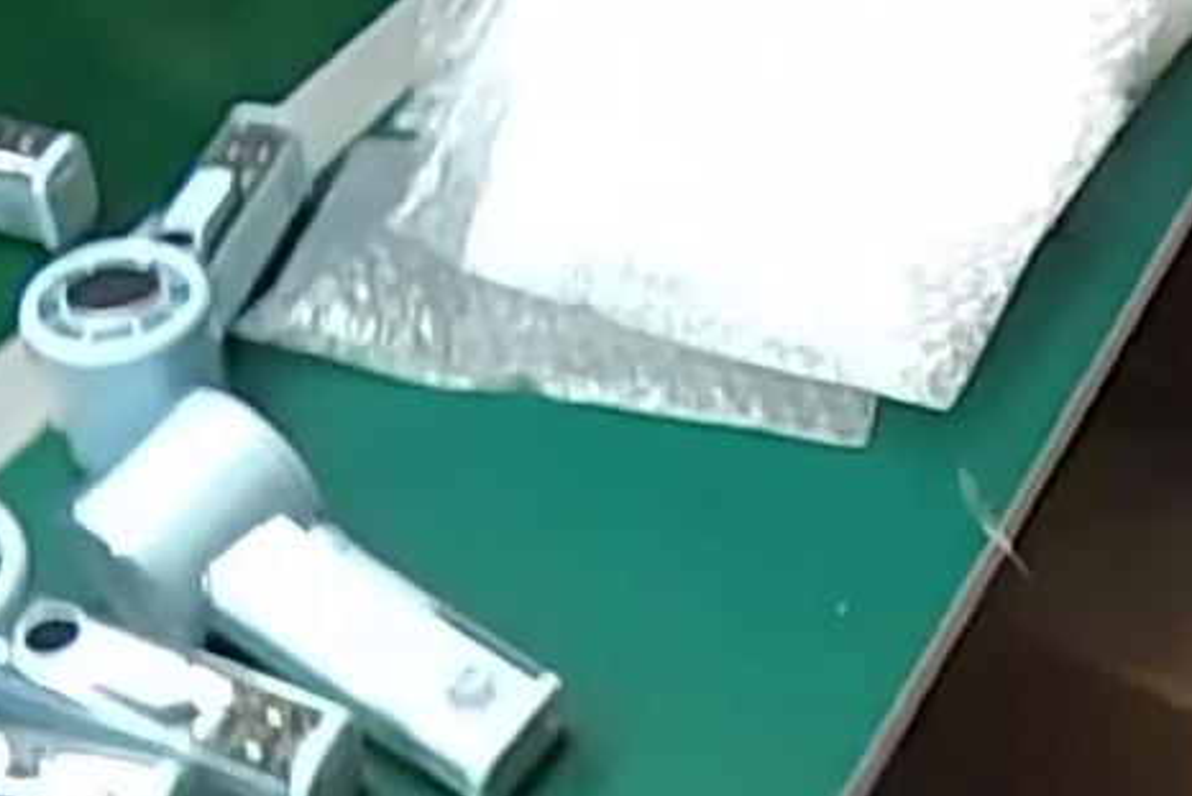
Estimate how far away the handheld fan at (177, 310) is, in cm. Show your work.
Opposite edges: (48, 401), (311, 181)
True span ≈ 11.5 cm
Span in pixels = sqrt((311 - 48)^2 + (401 - 181)^2) = 343 px
Focal length ≈ 1800 px
Depth = focal length * true span / span in pixels = 1800 * 11.5 / 343 = 60.3 cm
